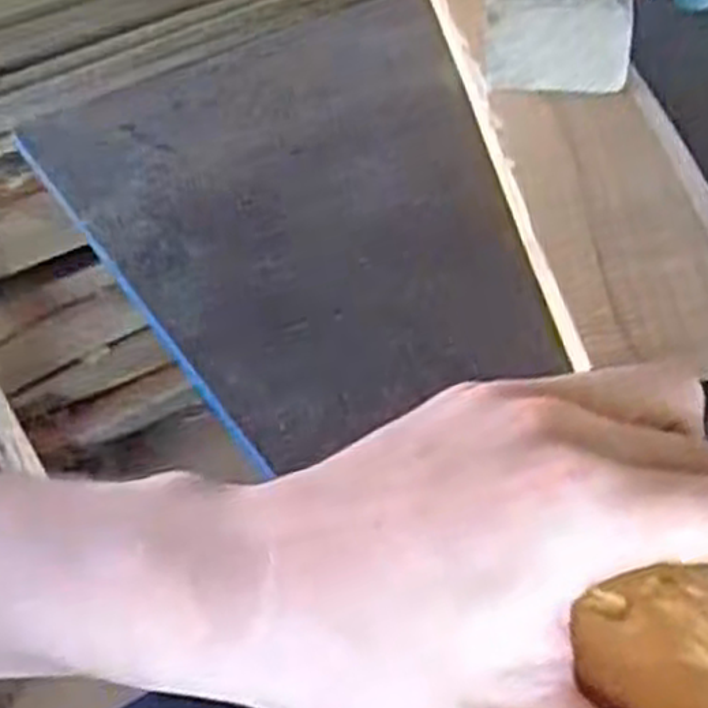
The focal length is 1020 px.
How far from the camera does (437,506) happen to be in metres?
0.214

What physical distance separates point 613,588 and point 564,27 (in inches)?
10.67

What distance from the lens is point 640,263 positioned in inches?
14.20

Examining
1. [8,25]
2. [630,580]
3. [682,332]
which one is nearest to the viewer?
[630,580]

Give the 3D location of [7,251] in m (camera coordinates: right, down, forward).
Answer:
(-0.423, -0.123, 1.240)

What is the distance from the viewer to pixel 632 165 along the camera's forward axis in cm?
39.7

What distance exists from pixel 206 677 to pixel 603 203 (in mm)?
244

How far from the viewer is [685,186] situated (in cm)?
38.3

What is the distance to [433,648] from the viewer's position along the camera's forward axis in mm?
205

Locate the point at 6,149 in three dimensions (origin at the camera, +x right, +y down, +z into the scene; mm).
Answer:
(-421, -245, 1239)

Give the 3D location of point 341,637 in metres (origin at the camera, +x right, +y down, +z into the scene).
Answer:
(-0.003, 0.059, 0.207)

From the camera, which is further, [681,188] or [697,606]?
[681,188]

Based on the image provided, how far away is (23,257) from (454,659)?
1128 millimetres

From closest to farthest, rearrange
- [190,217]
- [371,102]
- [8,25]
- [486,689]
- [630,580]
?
[486,689] < [630,580] < [190,217] < [371,102] < [8,25]

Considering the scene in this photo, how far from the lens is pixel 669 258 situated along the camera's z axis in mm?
360

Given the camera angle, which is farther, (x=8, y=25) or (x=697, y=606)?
(x=8, y=25)

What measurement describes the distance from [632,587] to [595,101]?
0.263 m

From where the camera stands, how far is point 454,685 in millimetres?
204

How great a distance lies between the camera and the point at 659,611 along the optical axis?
0.223 metres

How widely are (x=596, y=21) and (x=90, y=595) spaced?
1.015 feet

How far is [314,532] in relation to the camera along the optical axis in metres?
0.220

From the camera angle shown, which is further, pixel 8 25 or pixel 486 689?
pixel 8 25
